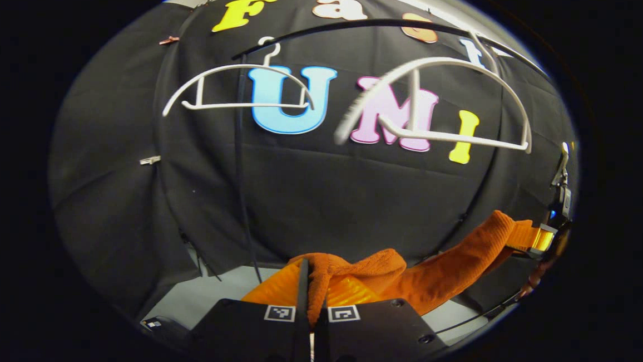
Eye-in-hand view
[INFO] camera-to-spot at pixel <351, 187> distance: 0.712 m
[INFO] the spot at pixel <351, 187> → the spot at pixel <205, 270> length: 1.236 m
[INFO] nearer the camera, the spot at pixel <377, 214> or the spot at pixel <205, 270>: the spot at pixel <377, 214>
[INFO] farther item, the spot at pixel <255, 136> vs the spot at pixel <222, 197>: the spot at pixel <222, 197>
